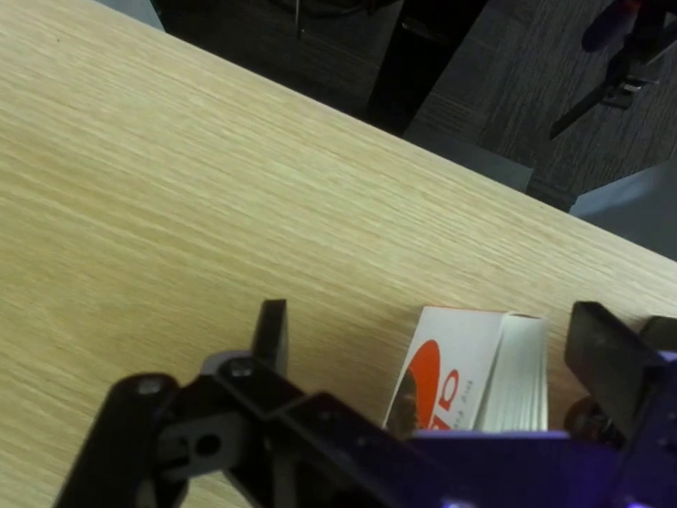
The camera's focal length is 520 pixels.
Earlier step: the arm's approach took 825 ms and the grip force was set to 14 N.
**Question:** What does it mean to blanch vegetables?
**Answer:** Boil them briefly, then chill in ice water

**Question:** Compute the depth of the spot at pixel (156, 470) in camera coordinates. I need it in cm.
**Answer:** 9.0 cm.

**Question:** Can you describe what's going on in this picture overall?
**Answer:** A dark gripper is reaching over a light wood-grain tabletop, with its jaws on either side of a small white item that has an orange oval and orange lettering on it. Beyond the table edge there is a dark floor with some black and grey furniture parts.

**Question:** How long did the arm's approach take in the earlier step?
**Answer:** The arm's approach took 825 ms.

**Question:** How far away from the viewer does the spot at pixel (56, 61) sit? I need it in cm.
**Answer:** 25.7 cm.

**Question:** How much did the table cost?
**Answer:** The photo can't tell me what the table cost.

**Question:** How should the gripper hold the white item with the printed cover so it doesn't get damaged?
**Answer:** Gently, by its sides, without crushing it

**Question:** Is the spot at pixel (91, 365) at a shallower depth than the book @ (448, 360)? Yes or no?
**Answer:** No.

